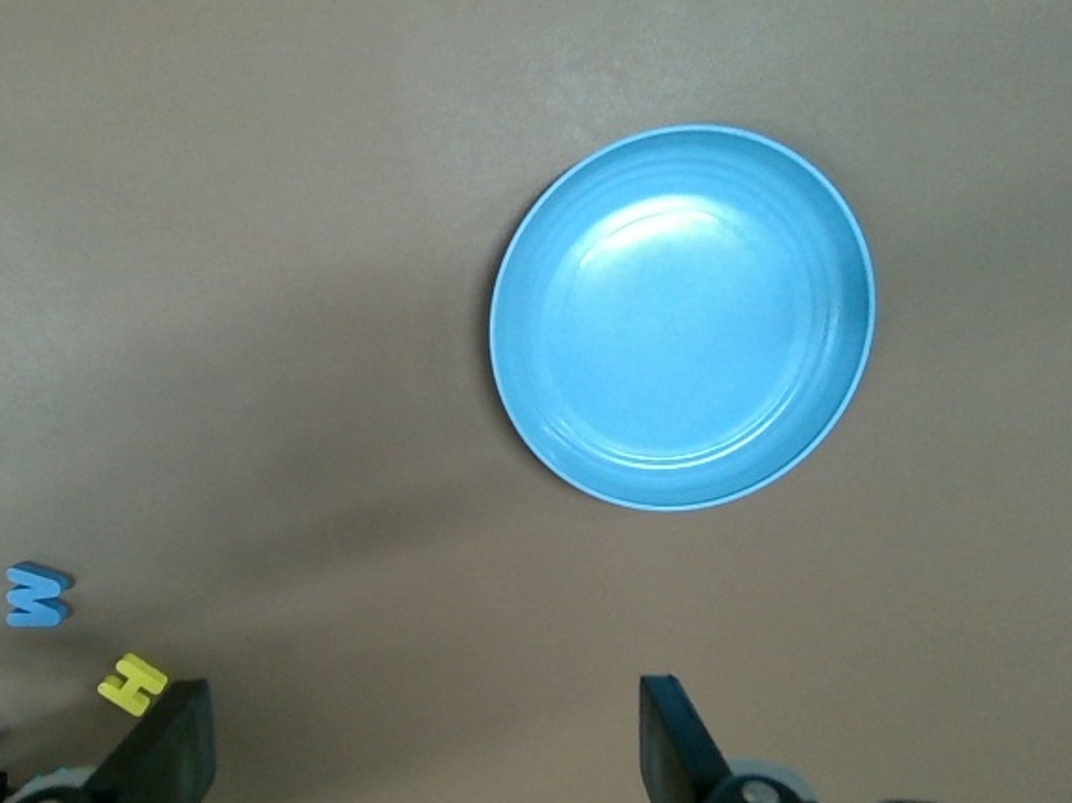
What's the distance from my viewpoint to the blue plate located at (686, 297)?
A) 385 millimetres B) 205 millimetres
A
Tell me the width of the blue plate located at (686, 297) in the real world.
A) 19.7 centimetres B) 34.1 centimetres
A
